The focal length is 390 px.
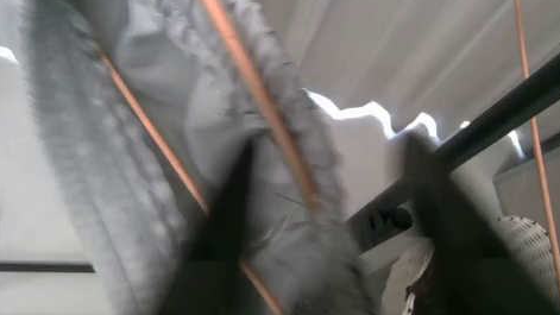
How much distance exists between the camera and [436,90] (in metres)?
1.19

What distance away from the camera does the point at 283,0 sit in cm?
92.0

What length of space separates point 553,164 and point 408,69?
1.887 ft

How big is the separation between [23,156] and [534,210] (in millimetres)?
1541

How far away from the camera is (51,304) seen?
0.93m

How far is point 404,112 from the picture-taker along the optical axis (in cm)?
130.4

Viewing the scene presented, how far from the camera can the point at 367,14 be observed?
95.2cm

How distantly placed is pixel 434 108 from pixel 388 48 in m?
0.35

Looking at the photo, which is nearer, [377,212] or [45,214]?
[377,212]

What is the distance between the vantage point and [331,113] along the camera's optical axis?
1321 millimetres

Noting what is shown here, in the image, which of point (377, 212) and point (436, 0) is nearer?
point (377, 212)

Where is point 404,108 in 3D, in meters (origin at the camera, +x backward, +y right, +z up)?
(-1.295, 0.428, 0.166)

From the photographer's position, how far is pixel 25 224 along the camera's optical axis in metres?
0.99

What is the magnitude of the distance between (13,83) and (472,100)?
4.620 ft

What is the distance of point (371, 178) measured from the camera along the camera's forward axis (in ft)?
4.14

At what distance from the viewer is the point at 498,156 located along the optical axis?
1.43 m

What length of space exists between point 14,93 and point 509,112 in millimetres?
1282

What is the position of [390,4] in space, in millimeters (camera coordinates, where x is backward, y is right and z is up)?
(-920, 271, 375)

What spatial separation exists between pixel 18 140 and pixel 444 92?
4.110 ft

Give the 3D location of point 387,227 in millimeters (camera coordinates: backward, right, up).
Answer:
(-385, 108, -71)
